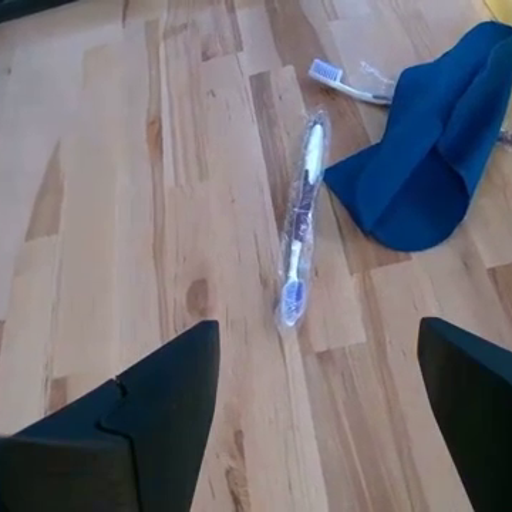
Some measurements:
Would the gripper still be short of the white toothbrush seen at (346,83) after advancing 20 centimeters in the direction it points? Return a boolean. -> True
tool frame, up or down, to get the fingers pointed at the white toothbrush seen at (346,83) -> Up
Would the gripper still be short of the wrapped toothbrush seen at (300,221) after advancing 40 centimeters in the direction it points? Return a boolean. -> False
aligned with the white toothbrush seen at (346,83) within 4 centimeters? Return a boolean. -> False
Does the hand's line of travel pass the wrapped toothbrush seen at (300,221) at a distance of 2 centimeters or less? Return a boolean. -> False
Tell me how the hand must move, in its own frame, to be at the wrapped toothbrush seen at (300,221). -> Right by 0.2 centimeters, then down by 3.9 centimeters, then forward by 22.9 centimeters
